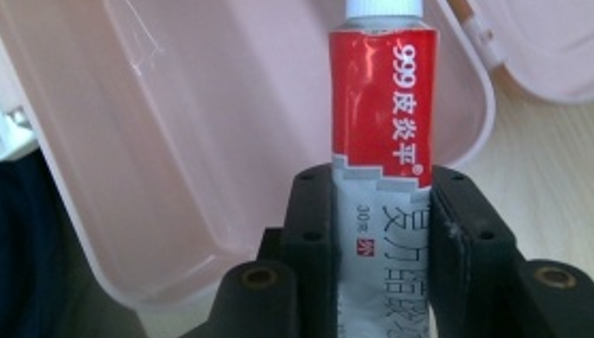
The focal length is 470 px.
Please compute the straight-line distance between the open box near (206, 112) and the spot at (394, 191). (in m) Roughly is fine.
Roughly 0.23 m in a straight line.
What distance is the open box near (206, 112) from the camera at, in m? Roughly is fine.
Depth: 0.30 m.
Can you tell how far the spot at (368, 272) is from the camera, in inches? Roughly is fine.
Maybe 4 in.
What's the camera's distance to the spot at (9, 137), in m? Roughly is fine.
Maybe 0.20 m.
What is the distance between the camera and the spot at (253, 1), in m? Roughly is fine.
The depth is 0.30 m.
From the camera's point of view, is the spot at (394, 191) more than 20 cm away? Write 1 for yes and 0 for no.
0
